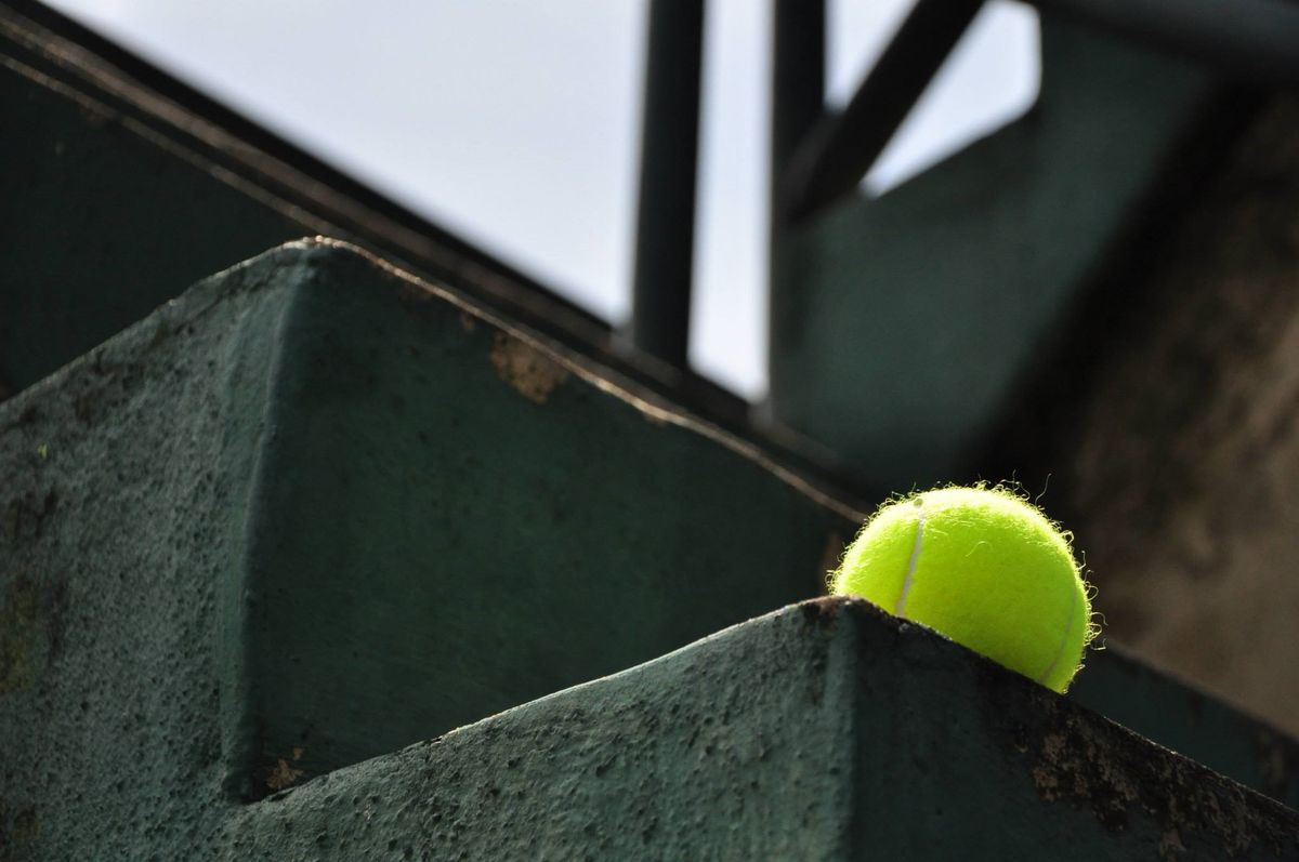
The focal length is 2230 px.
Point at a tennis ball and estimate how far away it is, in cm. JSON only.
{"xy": [975, 578], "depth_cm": 57.0}
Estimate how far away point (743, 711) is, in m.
0.500
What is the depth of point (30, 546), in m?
0.657
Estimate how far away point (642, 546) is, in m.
0.725
